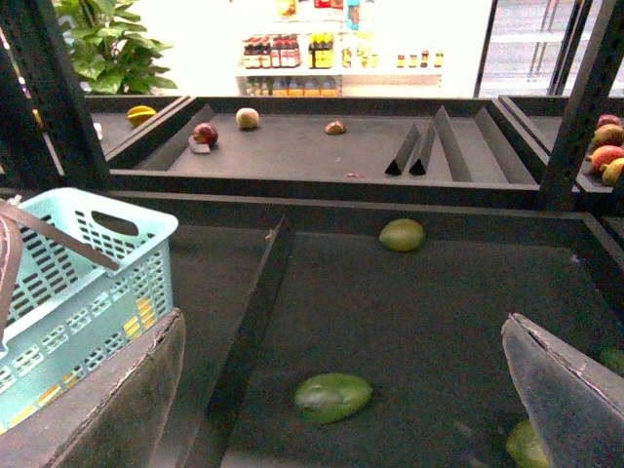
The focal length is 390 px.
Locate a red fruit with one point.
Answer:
[206, 133]

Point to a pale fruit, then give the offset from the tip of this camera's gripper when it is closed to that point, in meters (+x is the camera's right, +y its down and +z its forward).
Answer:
(248, 119), offset (-0.239, -0.453, 1.297)

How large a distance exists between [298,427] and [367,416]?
3.59 inches

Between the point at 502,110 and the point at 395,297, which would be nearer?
the point at 395,297

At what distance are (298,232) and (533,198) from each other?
20.73 inches

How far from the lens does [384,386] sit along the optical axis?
1.813 feet

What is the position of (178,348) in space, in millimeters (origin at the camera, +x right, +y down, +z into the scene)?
(-32, 27, 94)

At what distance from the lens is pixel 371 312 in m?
0.683

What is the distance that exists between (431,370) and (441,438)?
10.5cm

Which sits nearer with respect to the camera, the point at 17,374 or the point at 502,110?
the point at 17,374

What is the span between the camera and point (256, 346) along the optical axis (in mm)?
615

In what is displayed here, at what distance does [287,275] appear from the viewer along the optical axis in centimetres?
77.2

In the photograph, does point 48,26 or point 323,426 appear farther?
point 48,26

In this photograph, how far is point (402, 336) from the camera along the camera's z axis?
63.3cm

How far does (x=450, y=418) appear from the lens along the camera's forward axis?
1.660 feet

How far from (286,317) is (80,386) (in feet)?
2.031

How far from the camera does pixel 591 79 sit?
67.9 centimetres

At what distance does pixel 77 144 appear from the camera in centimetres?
92.6

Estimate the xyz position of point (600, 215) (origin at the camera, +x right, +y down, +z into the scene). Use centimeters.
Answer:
(63.3, -5.0, 84.6)
